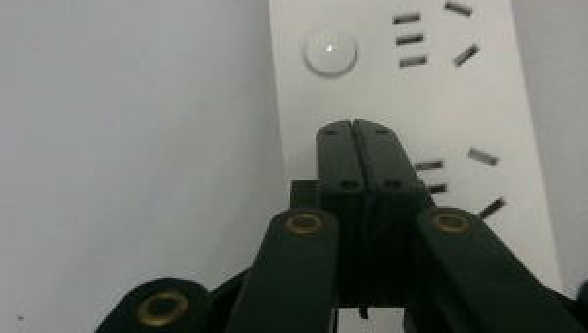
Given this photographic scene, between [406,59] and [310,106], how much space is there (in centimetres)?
3.0

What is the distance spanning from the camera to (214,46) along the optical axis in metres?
0.164

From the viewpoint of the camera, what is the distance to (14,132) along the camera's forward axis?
0.577 ft

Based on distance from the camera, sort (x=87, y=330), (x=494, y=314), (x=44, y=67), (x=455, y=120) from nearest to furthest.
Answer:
(x=494, y=314) → (x=455, y=120) → (x=87, y=330) → (x=44, y=67)

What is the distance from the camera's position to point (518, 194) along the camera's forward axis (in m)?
0.106

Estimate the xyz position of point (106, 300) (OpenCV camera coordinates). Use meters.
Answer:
(-0.067, 0.048, 0.156)

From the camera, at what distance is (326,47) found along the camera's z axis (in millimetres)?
123

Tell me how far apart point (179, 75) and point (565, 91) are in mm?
136

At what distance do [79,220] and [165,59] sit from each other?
69 mm

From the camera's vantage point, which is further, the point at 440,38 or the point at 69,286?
the point at 69,286

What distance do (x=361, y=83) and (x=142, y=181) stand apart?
0.296ft

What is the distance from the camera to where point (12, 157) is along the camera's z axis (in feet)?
0.570

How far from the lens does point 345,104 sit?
12.0 cm

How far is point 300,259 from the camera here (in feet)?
0.218

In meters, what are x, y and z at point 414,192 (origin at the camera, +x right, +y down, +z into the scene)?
(0.023, 0.005, 0.079)

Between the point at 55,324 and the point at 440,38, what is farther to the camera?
the point at 55,324

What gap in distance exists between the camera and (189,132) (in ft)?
0.526

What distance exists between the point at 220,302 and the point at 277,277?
0.012 m

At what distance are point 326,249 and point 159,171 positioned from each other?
10.7 cm

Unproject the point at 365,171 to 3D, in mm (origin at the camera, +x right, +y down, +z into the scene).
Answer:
(15, 1, 87)

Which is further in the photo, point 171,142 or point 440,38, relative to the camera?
point 171,142

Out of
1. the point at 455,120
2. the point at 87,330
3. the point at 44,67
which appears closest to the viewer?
the point at 455,120

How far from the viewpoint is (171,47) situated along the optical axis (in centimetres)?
16.8
